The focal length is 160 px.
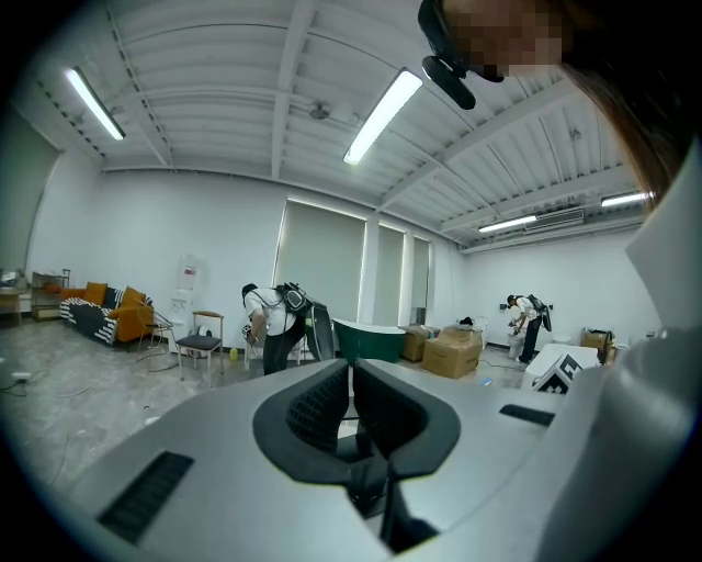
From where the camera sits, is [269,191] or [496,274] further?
[496,274]

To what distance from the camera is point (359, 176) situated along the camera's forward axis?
2.832 m

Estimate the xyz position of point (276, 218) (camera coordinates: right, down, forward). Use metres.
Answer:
(-1.432, -1.161, 2.892)

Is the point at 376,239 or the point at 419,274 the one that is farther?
the point at 419,274

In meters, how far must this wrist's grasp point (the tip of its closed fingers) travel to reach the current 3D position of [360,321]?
3.509

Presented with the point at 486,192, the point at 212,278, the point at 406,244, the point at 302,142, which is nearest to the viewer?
the point at 302,142

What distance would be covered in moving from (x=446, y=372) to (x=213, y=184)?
5.296 m

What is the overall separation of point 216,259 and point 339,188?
266.7 centimetres

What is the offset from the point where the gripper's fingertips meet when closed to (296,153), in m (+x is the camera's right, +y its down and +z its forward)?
(-0.927, -2.154, 2.166)

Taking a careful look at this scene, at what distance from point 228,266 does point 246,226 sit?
777 mm

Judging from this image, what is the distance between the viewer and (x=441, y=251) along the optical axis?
4649mm

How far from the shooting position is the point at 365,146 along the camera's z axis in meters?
1.641

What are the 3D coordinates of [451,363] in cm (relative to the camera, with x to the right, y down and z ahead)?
(155.7, 132.3, 222.0)

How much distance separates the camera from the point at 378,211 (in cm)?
364.1

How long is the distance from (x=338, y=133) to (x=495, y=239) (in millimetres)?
5226

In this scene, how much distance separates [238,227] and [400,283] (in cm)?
375.3

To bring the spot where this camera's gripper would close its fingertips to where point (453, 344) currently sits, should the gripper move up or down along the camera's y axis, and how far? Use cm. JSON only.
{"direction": "down", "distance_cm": 103.7}

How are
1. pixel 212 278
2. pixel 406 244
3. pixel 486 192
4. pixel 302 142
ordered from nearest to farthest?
1. pixel 302 142
2. pixel 212 278
3. pixel 486 192
4. pixel 406 244

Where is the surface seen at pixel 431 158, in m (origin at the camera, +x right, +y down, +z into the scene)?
(1.084, -1.663, 1.845)

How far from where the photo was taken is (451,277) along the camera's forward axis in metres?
4.790

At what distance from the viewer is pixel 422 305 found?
4442 millimetres

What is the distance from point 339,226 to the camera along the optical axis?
3483 mm

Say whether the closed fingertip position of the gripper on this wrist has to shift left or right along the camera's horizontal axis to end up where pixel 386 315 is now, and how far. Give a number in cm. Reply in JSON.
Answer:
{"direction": "right", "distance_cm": 80.8}

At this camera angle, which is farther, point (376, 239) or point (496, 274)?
point (496, 274)

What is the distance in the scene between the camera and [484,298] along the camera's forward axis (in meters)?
4.460

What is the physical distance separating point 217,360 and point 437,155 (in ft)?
14.959

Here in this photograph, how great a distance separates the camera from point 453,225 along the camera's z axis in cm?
382.7
